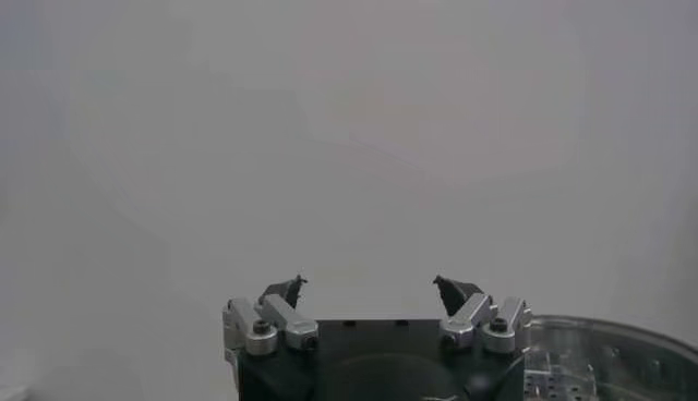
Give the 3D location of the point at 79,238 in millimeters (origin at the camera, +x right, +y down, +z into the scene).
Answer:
(-468, 62, 612)

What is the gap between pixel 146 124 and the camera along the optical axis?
611 mm

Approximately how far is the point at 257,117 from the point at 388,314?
0.416 meters

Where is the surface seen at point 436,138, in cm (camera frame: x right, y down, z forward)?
(15.1, -11.0, 62.9)

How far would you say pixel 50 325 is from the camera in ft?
2.010

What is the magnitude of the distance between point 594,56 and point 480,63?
0.204m

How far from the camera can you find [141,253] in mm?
618

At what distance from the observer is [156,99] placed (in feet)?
2.001

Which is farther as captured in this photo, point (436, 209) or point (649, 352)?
point (436, 209)

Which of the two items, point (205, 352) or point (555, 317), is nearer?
point (555, 317)

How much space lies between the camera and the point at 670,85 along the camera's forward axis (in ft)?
2.069

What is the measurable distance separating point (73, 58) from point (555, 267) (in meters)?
0.915

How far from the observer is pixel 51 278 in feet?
2.004

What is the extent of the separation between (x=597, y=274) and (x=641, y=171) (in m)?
0.200

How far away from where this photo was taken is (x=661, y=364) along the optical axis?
14.13 inches

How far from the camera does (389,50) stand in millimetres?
615

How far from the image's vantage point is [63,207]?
1.997 ft

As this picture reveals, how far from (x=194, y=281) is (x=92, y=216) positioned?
0.207 m

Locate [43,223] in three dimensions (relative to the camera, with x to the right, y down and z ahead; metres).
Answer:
(-0.526, 0.037, 0.607)

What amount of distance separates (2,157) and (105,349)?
0.368 meters

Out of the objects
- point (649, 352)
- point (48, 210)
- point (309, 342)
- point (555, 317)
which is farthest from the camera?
point (48, 210)

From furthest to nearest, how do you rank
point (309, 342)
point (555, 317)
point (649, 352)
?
point (555, 317) → point (649, 352) → point (309, 342)

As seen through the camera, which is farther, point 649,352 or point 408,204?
point 408,204
